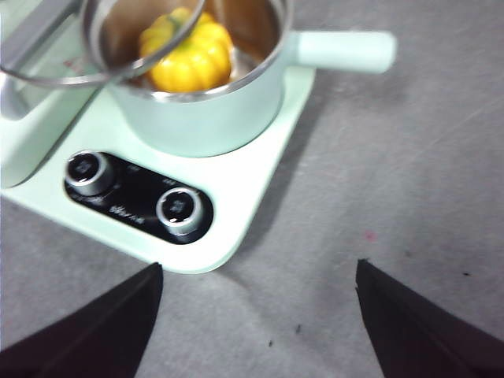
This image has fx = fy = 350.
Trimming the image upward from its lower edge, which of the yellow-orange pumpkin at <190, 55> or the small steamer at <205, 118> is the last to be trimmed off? the yellow-orange pumpkin
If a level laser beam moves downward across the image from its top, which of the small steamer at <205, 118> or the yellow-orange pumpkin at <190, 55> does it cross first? the yellow-orange pumpkin
